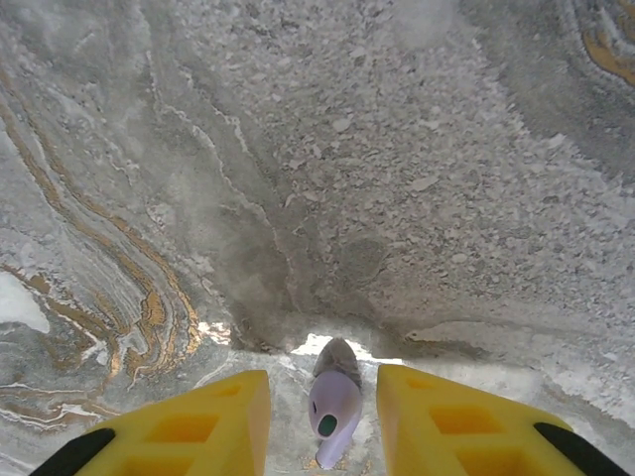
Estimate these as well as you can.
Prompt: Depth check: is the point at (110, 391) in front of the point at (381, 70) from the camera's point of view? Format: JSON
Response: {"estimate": false}

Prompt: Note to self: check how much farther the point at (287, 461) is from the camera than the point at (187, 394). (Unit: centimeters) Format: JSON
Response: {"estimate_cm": 3.9}

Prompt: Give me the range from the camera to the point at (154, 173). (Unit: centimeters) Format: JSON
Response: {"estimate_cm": 9.2}

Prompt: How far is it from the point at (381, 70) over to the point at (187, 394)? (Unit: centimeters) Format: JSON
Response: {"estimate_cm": 7.8}

